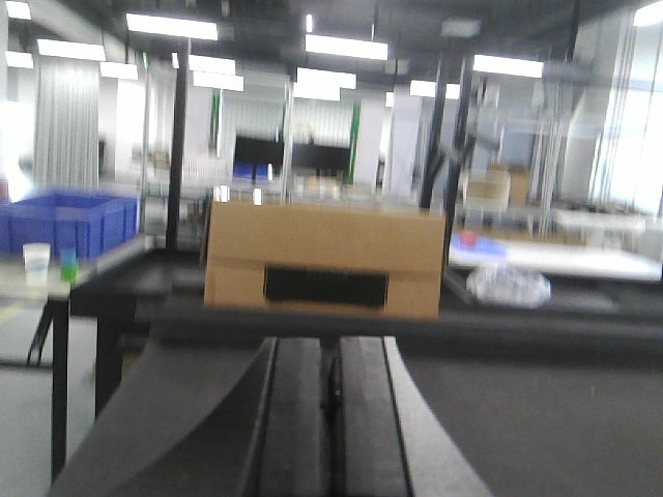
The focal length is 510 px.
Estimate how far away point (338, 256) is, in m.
0.971
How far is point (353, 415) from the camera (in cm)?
8.1
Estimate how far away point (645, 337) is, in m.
1.028
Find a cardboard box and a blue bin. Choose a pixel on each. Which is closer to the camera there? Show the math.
Cardboard box: at (297, 258), depth ≈ 96.4 cm
Blue bin: at (93, 223), depth ≈ 145.0 cm
Depths: 96.4 < 145.0
Answer: cardboard box
